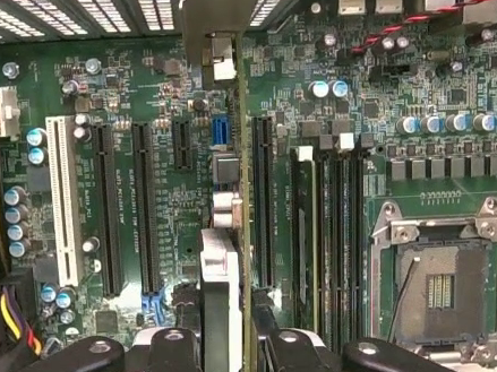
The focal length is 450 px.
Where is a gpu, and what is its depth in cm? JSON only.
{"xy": [221, 280], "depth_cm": 13.1}
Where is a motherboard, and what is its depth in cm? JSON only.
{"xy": [163, 106], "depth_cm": 22.9}
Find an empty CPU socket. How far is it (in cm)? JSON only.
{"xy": [439, 286], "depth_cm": 24.1}
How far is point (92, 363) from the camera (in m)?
0.092
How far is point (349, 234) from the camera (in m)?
0.236
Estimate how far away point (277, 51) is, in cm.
22.7
